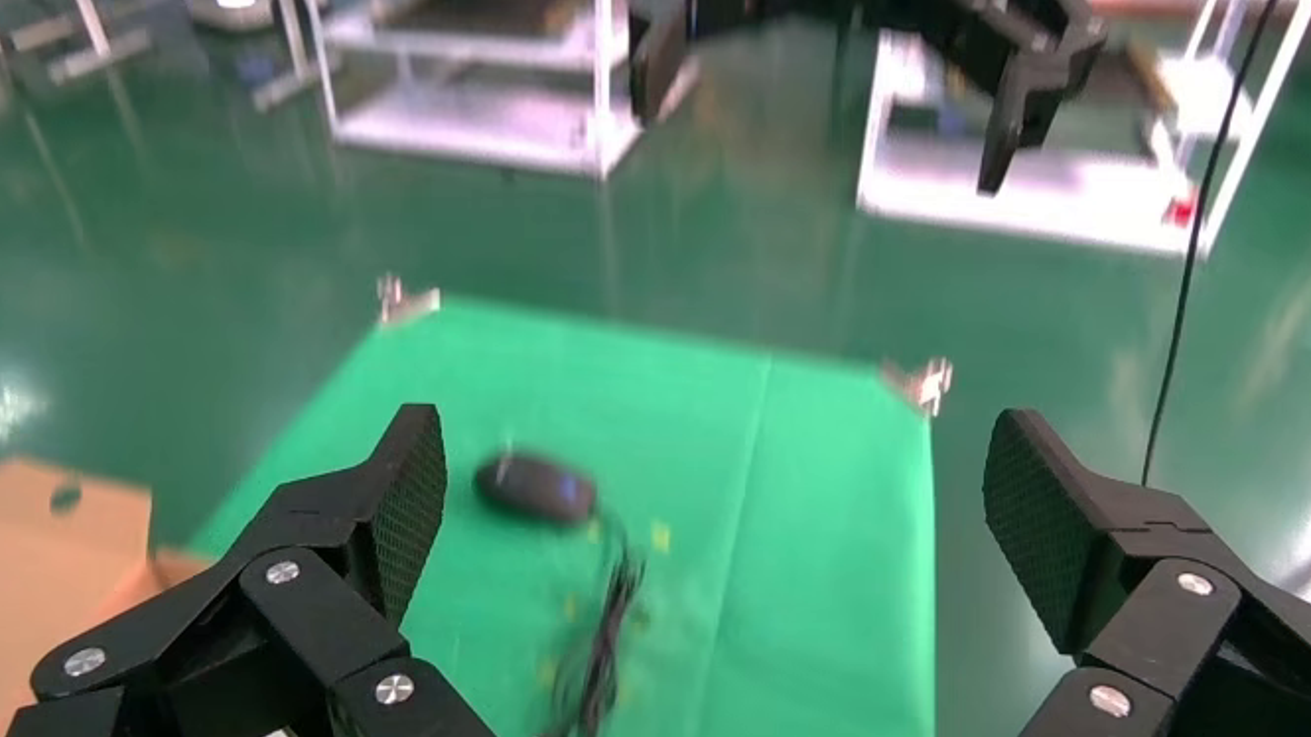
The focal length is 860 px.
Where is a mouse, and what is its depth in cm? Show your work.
Pixel: (529, 487)
Endpoints: (478, 472), (595, 501)
Size in the image = sqrt((595 - 478)^2 + (501 - 472)^2) = 121 px
True size ≈ 9.5 cm
Distance = focal length * true size / size in the image = 860 * 9.5 / 121 = 67.5 cm
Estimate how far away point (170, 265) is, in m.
2.305
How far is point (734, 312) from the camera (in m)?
2.186
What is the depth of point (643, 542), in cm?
67.0
